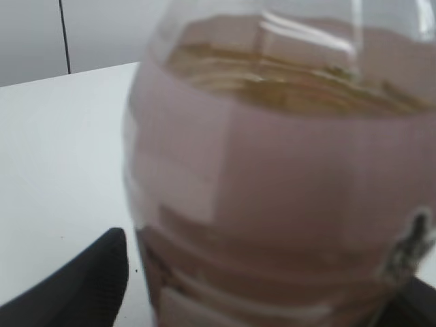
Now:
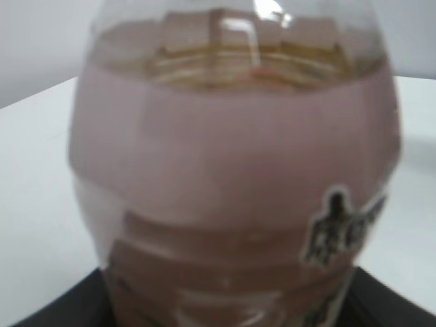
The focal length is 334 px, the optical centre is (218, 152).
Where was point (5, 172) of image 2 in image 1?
[121, 113]
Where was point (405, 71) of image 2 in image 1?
out of view
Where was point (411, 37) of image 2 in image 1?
out of view
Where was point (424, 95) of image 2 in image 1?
out of view
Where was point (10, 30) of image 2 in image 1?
out of view
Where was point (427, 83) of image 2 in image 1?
out of view
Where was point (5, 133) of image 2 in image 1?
[125, 81]
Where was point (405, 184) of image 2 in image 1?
out of view
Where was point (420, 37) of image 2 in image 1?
out of view
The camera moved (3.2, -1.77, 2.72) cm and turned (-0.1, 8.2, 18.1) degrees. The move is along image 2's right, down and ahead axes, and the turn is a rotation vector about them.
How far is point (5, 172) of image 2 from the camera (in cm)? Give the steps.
Match in image 1: (121, 113)
Lens distortion: small
Without the rotation = (121, 113) rotated by (0.1, -8.2, -18.1) degrees = (59, 152)
Parallax in x = 59 − 5 = 54 px
Pixels from centre = 59 − 218 = -159 px
Depth = (focal length × move right − pixels from centre × move ahead) ÷ parallax = (334 × 3.2 − (-159) × 2.72) ÷ 54 = (1068.8 − (-432.48)) ÷ 54 = 1501.28 ÷ 54 = 27.8 cm
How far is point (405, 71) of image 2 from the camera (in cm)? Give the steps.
Match in image 1: out of view, so can't triangulate
Depth by eye ≈ 49.5 cm
